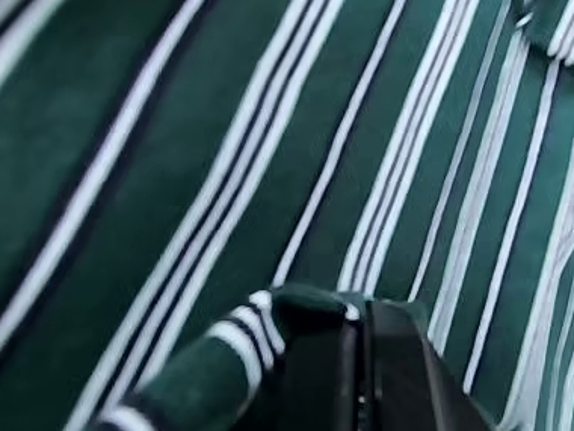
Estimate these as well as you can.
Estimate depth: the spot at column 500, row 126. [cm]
18.1 cm
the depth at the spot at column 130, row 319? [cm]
9.3 cm
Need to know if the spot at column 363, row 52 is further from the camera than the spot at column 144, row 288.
yes
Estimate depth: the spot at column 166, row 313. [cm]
9.7 cm
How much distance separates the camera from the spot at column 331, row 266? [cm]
12.3 cm
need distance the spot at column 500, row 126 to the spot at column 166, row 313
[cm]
14.9 cm
